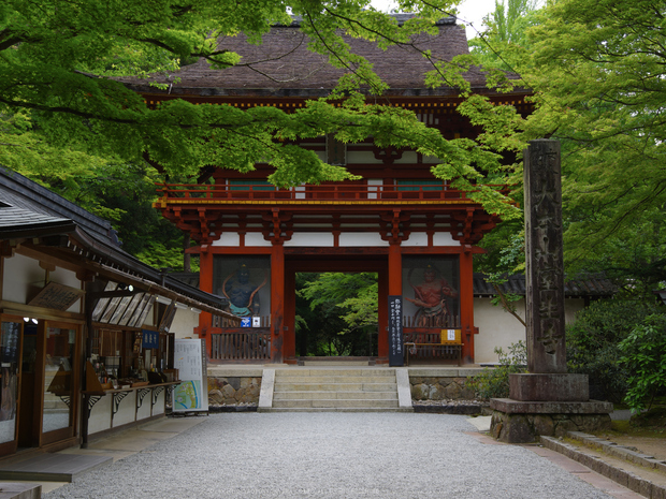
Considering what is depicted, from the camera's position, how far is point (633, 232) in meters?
14.8

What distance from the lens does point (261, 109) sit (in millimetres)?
5373

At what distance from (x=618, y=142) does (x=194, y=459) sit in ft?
25.5

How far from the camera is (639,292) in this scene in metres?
16.3

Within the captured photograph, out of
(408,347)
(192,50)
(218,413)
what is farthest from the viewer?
(408,347)

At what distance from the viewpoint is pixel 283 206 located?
16.4 meters

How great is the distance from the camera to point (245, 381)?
14.8m

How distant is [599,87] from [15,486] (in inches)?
343

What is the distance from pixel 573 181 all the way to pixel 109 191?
15.6 m

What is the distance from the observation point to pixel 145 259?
22.3 m

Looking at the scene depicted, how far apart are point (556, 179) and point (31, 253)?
736 centimetres

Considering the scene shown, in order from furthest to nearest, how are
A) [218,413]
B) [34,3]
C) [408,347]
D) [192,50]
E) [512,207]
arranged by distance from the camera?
[408,347]
[218,413]
[512,207]
[192,50]
[34,3]

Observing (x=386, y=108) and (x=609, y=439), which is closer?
(x=386, y=108)

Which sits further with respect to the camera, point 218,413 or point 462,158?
point 218,413

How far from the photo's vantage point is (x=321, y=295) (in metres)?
26.6

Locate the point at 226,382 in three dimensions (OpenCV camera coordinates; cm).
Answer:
(-256, 319, 1477)

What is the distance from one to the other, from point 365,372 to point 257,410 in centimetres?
291

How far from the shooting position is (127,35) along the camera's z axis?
16.3 feet

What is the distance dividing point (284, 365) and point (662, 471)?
11275 mm

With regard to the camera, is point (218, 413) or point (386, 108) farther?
point (218, 413)

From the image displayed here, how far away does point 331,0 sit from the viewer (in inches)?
209

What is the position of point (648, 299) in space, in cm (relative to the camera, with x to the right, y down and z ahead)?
(788, 126, 1534)

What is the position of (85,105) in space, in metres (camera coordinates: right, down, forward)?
(-1.91, -1.11, 4.77)
